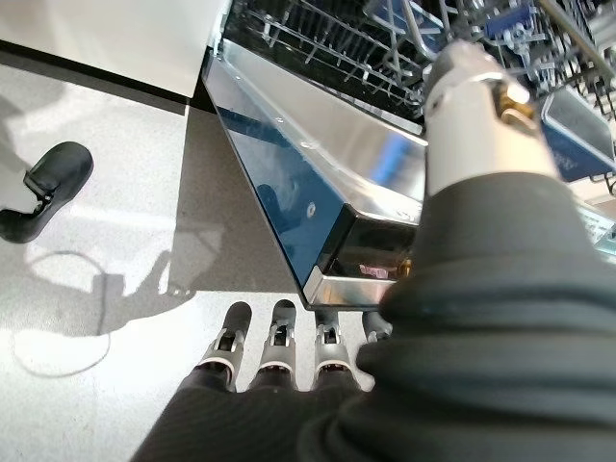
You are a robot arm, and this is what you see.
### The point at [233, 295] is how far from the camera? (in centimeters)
Around 53.7 cm

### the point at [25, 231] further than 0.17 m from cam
Yes

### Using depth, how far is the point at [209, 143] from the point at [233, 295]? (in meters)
Around 0.288 m

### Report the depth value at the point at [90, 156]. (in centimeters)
Around 45.3 cm

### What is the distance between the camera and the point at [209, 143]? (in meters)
Around 0.556 m

